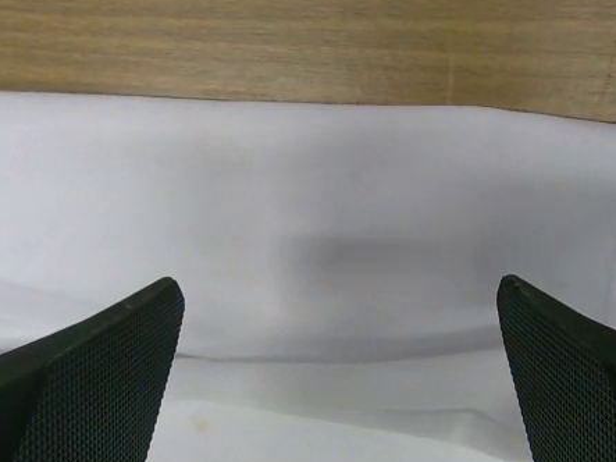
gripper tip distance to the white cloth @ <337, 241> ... 4.2cm.
